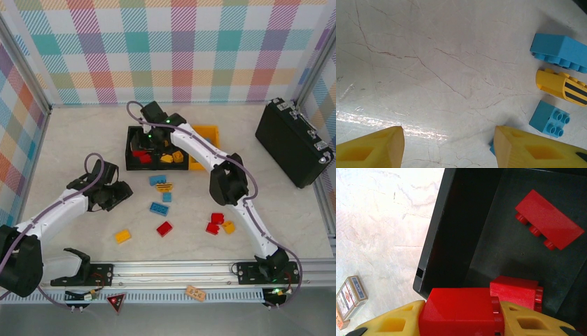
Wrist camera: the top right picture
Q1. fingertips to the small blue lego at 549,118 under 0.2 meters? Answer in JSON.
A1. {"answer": true}

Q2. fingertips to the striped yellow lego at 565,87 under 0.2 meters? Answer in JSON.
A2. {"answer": true}

